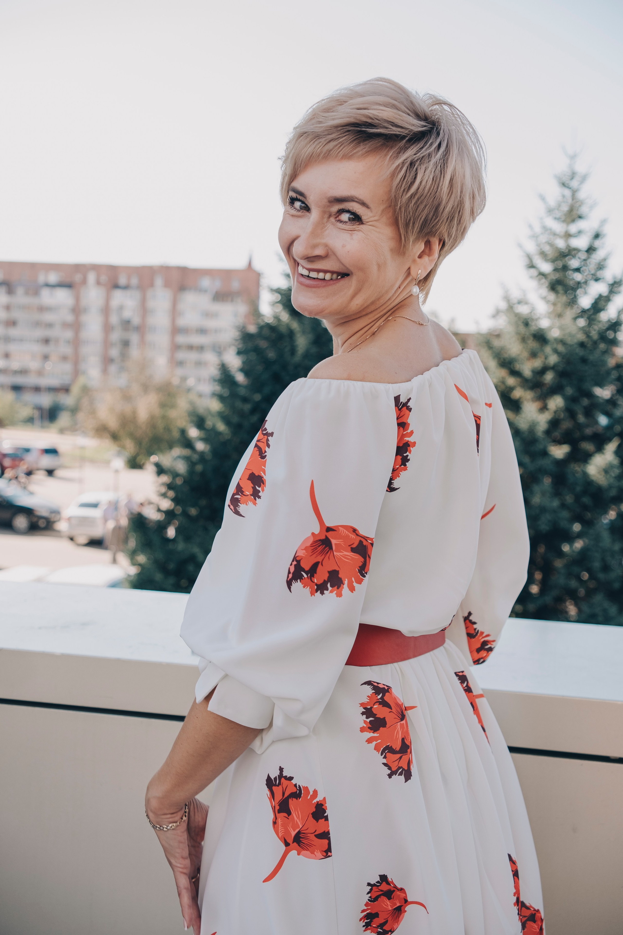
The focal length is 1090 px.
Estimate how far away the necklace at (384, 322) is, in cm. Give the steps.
Opposite edges: (345, 352), (429, 323)
True span ≈ 9.7 cm
Apparent span = √((429 - 345)² + (352 - 323)²) = 89 px
Distance = focal length · true span / apparent span = 1090 · 9.7 / 89 = 118.8 cm
